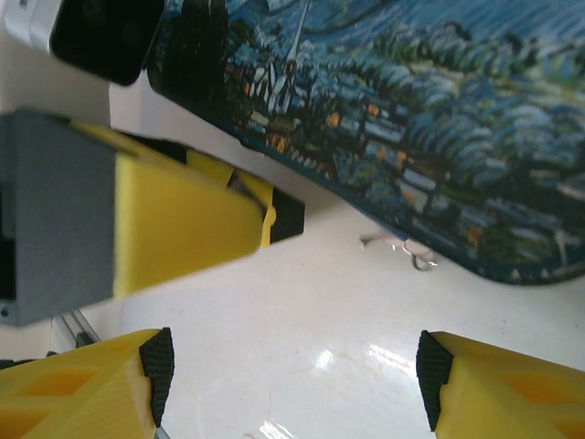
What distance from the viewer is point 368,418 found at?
0.510 feet

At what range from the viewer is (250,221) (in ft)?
0.32

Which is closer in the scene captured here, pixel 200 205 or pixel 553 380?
pixel 553 380

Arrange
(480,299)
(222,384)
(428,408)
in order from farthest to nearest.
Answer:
1. (222,384)
2. (480,299)
3. (428,408)

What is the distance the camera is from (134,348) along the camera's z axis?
0.255 feet

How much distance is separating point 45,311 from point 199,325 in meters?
0.18

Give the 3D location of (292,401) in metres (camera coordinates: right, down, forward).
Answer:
(0.001, 0.097, 0.191)

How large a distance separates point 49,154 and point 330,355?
0.14 m

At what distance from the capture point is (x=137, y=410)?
0.246 feet

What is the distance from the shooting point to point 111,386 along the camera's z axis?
0.212ft

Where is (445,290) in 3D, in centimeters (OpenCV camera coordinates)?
(5.8, 2.6, 13.3)

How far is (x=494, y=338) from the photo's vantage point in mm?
120

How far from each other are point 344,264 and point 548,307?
0.263 ft

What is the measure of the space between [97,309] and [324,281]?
1.304 ft

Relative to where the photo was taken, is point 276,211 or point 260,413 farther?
point 260,413

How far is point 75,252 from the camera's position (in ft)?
0.28

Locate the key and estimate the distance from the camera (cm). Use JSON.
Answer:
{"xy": [403, 247], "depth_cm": 13.8}

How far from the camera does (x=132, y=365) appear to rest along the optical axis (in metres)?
0.07
